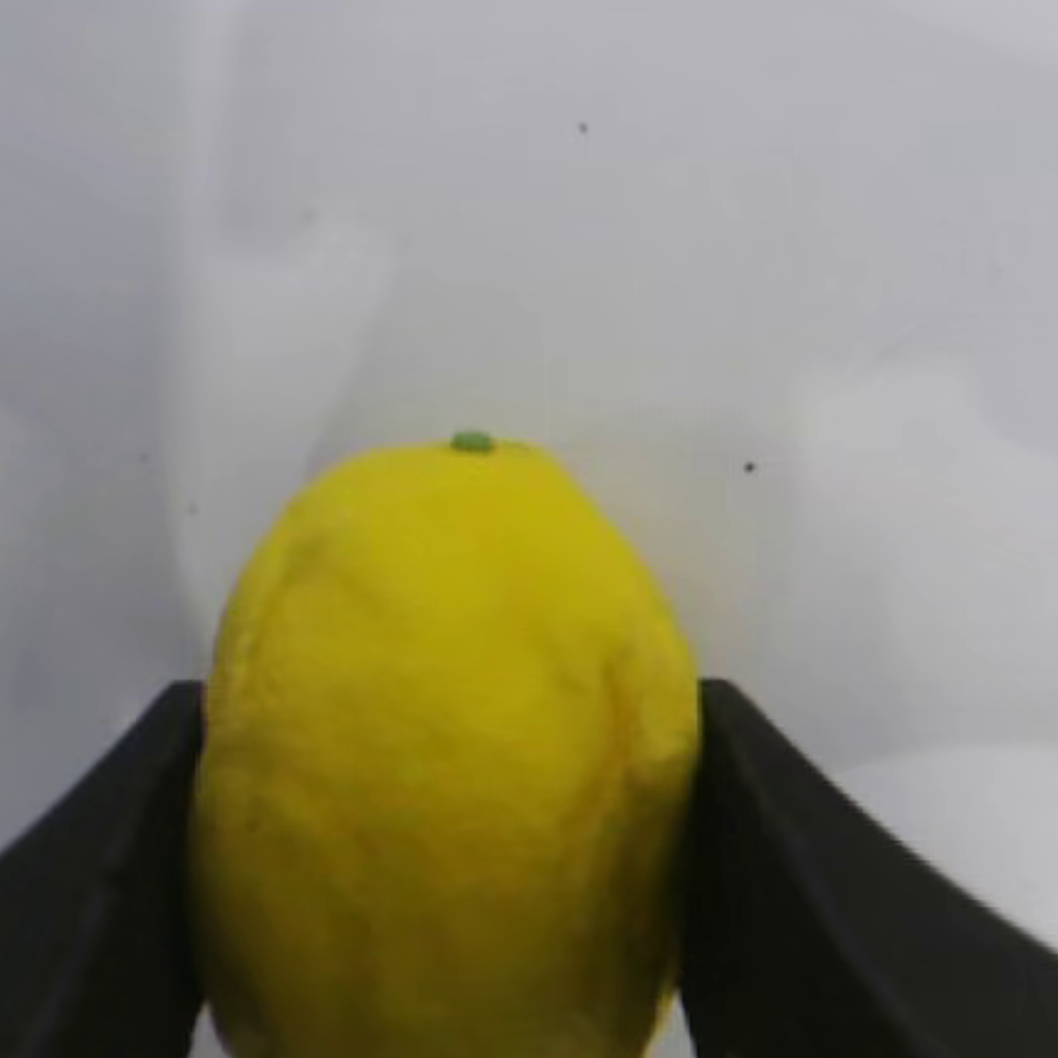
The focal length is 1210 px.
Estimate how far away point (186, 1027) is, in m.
0.103
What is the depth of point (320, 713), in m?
0.096
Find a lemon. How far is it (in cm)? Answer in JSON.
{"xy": [446, 765], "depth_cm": 9.4}
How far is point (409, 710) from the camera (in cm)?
9.4
